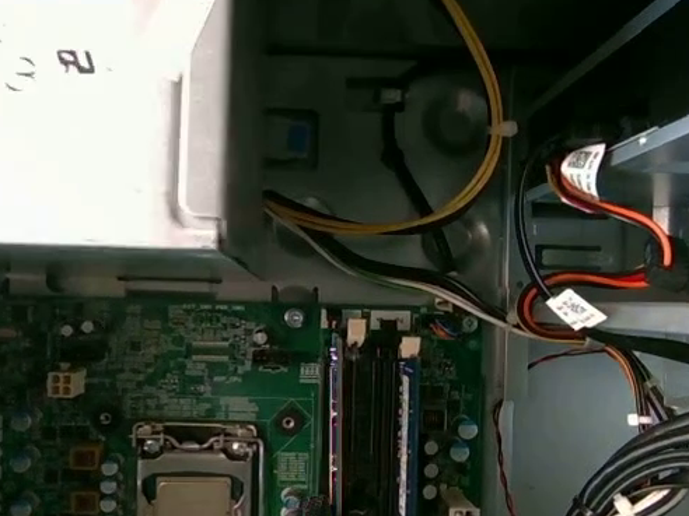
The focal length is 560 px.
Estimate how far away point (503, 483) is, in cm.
23.8
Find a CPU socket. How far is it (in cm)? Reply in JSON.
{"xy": [200, 473], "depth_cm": 22.4}
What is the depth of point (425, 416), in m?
0.22
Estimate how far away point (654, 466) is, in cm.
17.7
